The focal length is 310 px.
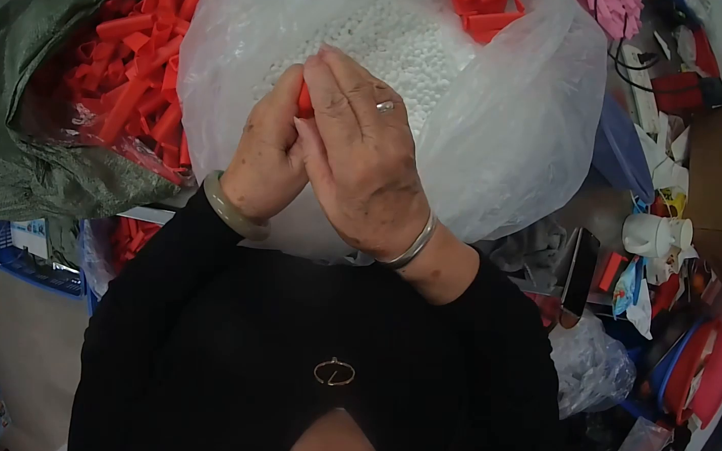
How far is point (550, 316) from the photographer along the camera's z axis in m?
0.628

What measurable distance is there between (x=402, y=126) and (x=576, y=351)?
857mm

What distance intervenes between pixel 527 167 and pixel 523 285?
241 millimetres

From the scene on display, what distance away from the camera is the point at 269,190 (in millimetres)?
214

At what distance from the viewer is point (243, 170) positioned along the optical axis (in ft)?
0.682

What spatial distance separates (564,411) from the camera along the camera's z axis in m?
0.639

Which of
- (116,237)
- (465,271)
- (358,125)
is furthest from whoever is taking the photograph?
(116,237)

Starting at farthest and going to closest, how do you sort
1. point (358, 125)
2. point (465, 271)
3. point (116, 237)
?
point (116, 237)
point (465, 271)
point (358, 125)

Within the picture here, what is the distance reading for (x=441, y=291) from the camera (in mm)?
243

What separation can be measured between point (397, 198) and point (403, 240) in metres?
0.034

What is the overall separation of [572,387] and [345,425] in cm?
89.1

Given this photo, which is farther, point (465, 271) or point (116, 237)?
point (116, 237)

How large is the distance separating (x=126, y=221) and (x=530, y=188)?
98.4 cm

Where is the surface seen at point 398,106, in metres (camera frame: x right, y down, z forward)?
(0.027, -0.083, 0.204)

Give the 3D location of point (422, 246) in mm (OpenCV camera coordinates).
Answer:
(46, 15, 231)

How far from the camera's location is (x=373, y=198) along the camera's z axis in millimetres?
191

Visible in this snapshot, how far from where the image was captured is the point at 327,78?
0.581 ft

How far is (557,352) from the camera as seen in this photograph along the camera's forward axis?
2.180 feet

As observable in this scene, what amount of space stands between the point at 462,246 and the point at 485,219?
0.093 meters

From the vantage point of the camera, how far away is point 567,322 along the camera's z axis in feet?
1.881

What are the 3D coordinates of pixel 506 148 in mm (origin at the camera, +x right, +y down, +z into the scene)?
(158, -85, 306)

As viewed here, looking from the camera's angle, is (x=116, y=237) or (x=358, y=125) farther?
(x=116, y=237)
